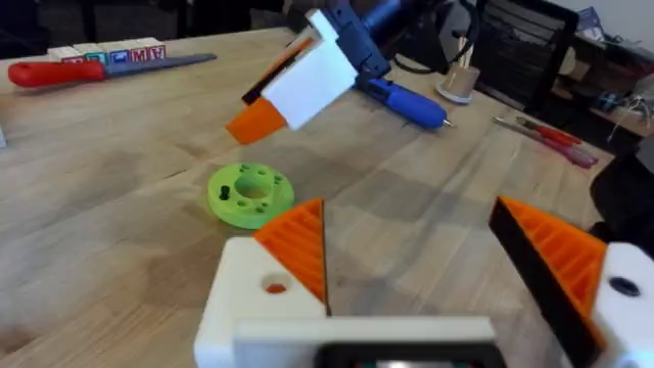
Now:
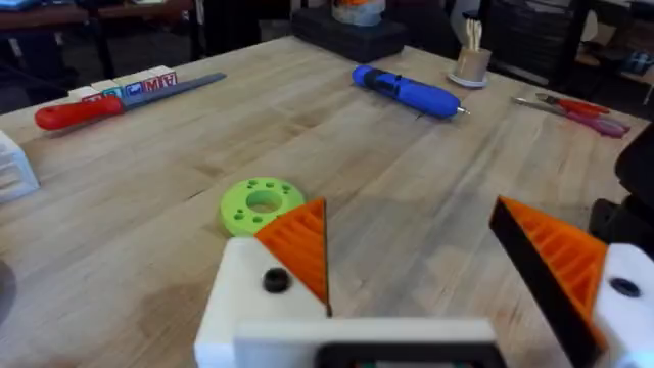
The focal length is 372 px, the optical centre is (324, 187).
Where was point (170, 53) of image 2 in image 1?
[154, 28]
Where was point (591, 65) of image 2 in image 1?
[564, 98]
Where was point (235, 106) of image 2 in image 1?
[224, 89]
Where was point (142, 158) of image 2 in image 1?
[122, 129]
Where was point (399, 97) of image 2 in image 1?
[388, 103]
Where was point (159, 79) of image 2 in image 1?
[147, 50]
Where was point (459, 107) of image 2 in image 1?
[445, 120]
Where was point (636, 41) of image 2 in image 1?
[607, 81]
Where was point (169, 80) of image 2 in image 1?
[157, 53]
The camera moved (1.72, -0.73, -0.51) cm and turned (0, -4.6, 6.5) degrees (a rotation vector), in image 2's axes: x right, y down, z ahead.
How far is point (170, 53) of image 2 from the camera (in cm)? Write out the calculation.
Match in image 1: (154, 28)
Lens distortion: small
With the camera's turn undone = (154, 28) rotated by (0, 4.6, -6.5) degrees = (173, 51)
Shift in x = 173 - 170 = 3 px, too small to triangulate
Depth: about 305.7 cm
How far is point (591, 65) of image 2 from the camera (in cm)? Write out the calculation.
Match in image 1: (564, 98)
Lens distortion: small
With the camera's turn undone = (564, 98) rotated by (0, 4.6, -6.5) degrees = (596, 63)
Shift in x = 596 - 591 = 5 px, too small to triangulate
Depth: about 148.3 cm
